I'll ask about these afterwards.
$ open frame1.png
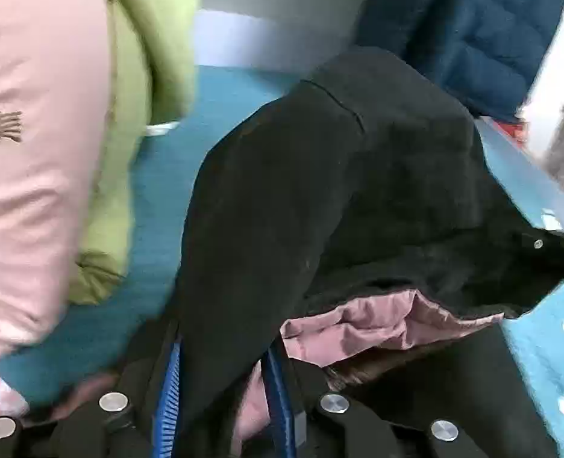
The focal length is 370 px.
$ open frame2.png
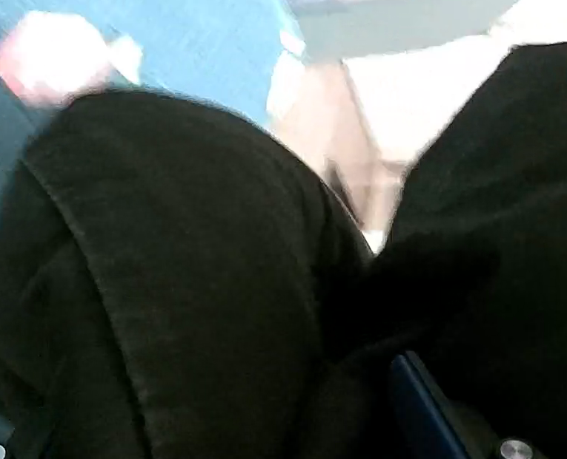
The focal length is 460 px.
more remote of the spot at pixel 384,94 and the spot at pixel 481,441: spot at pixel 384,94
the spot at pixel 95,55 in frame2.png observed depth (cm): 31.0
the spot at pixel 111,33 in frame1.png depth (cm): 23.3
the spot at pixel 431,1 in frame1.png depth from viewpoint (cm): 54.8
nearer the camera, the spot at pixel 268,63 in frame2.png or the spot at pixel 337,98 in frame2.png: spot at pixel 268,63 in frame2.png
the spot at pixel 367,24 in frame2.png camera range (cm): 58.7
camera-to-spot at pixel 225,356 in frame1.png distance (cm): 9.9
